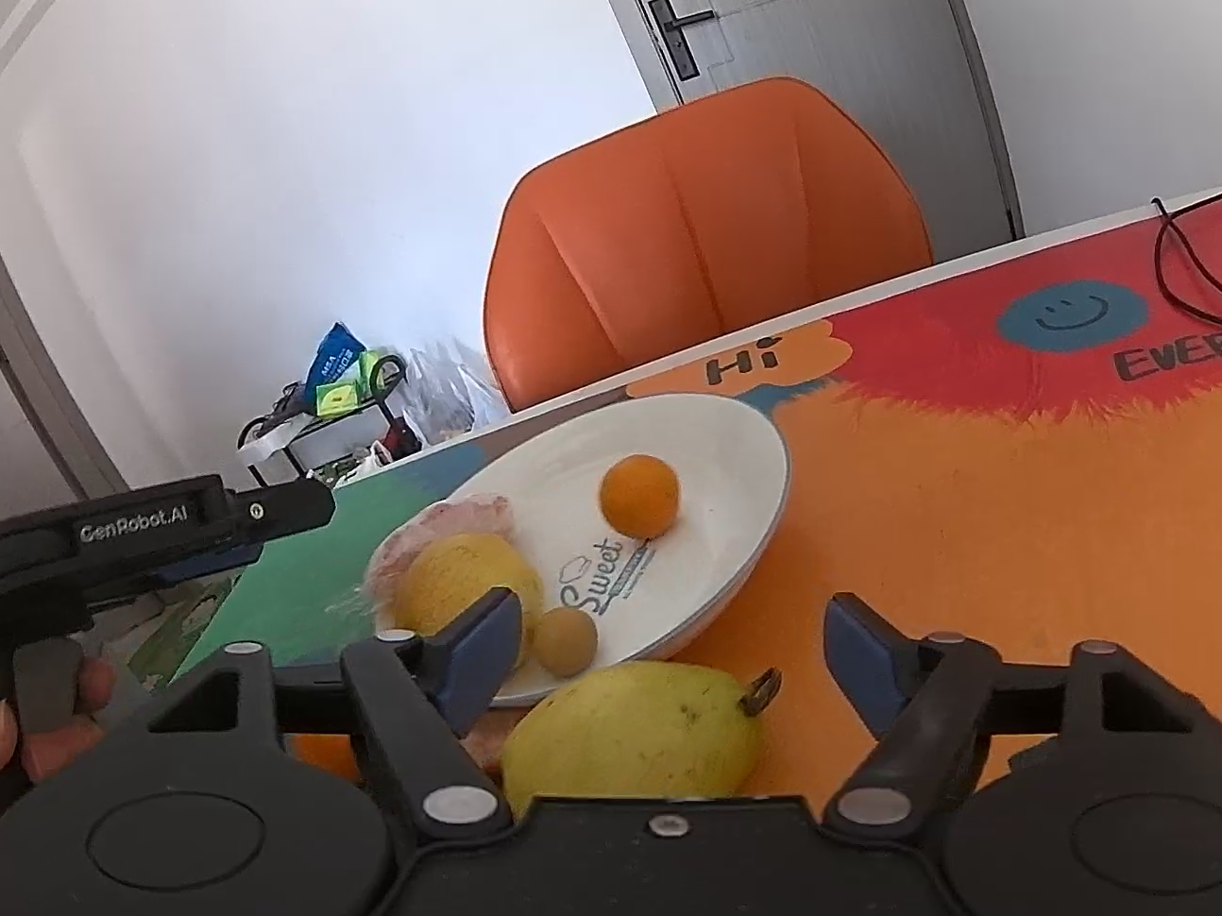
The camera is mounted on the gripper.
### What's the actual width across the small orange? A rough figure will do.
Just about 0.04 m.

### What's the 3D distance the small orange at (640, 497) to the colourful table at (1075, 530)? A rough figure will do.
Around 0.18 m.

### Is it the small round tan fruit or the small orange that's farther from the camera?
The small orange sits farther back.

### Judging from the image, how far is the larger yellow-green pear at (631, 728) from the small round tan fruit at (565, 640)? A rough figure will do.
Somewhere around 0.09 m.

